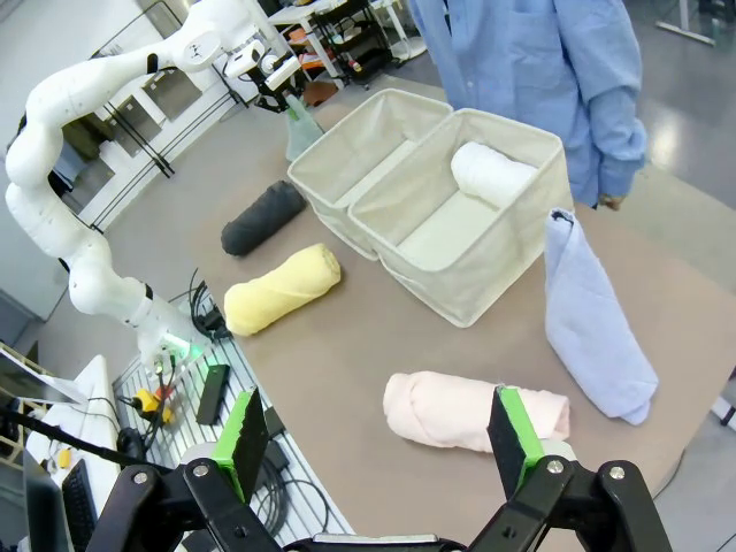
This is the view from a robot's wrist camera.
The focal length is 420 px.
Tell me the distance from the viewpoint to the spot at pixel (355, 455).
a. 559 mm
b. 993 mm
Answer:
a
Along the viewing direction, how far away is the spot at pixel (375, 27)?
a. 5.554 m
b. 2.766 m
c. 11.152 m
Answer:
b
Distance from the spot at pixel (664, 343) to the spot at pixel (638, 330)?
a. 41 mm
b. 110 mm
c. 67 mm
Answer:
a
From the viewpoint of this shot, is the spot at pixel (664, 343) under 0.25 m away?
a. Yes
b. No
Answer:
b
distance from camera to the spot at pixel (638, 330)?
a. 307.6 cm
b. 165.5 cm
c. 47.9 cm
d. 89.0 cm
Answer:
c
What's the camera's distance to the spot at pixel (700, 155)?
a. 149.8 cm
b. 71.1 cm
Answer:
a
